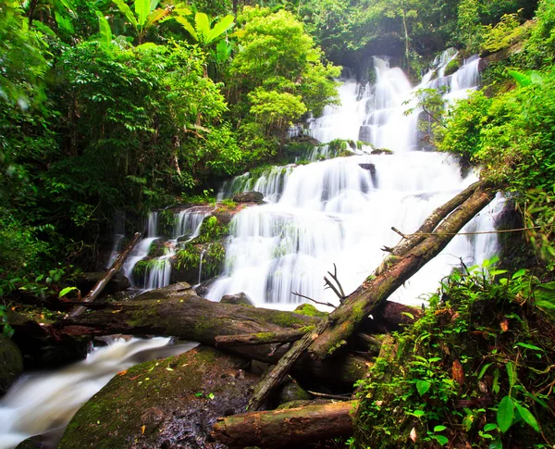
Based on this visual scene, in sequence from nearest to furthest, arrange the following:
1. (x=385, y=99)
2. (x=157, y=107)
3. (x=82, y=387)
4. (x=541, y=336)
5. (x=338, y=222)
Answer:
(x=541, y=336)
(x=82, y=387)
(x=157, y=107)
(x=338, y=222)
(x=385, y=99)

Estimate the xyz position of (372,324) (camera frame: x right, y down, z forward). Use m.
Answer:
(1.14, 1.20, 3.46)

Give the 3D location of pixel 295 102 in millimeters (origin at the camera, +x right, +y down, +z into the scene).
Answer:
(793, -5371, 12664)

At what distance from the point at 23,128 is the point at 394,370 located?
846cm

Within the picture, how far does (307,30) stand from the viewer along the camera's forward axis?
20.2 meters

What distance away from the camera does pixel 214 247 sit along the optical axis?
831cm

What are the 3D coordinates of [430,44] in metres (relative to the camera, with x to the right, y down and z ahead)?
(11.26, -13.20, 21.17)

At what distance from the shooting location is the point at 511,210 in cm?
525

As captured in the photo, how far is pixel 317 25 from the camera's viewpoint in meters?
22.2

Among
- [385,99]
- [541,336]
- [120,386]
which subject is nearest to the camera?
[541,336]

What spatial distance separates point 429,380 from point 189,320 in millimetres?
3248

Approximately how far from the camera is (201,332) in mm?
3855

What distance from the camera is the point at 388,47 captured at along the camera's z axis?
22.9m

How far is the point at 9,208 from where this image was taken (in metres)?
4.70

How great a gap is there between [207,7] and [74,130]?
1177 cm

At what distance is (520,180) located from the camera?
3.84 meters

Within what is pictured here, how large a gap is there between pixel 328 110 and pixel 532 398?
20.5 metres

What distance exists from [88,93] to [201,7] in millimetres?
11926

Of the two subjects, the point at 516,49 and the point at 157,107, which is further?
the point at 516,49

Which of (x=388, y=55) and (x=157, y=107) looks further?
(x=388, y=55)

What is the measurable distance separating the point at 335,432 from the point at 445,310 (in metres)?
1.10

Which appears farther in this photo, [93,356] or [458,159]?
[458,159]

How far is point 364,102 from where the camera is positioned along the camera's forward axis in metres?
20.3
